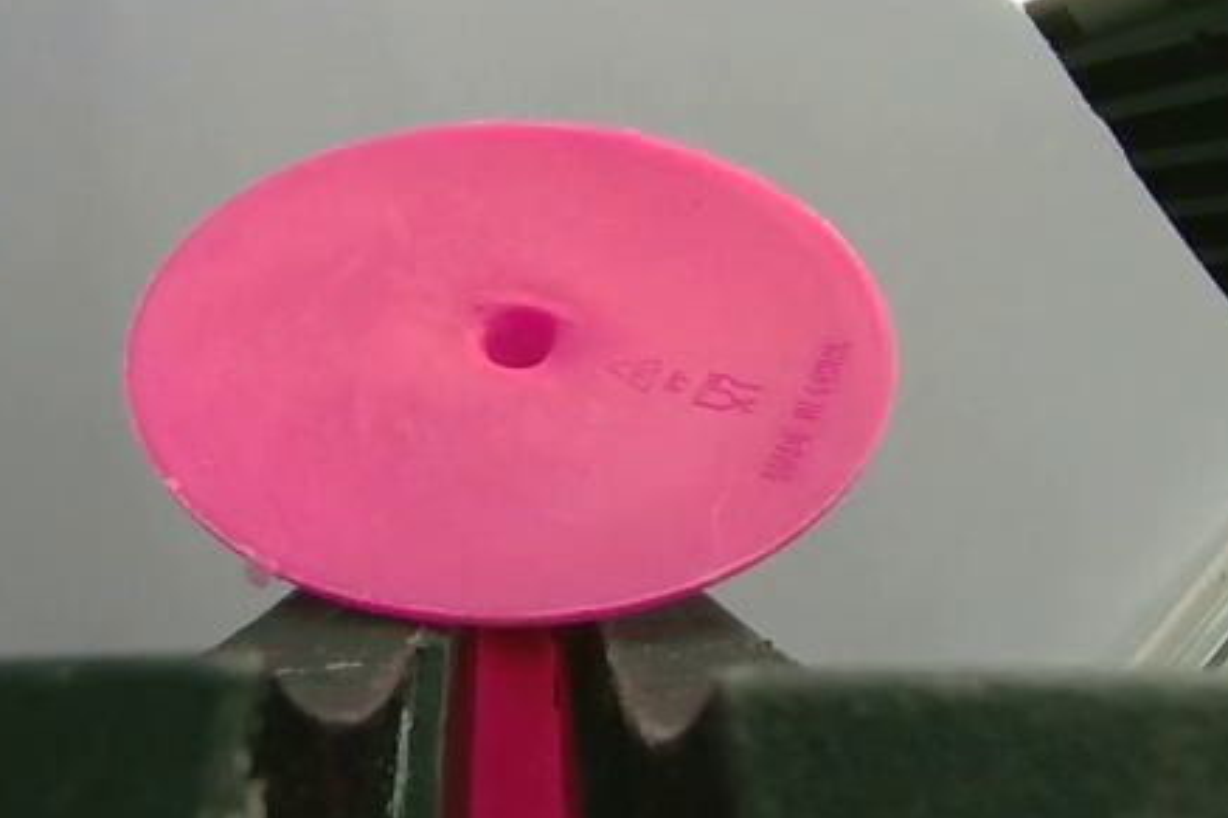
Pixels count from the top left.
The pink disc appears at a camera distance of 10.6 centimetres.
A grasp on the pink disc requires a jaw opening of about 7.3 centimetres.
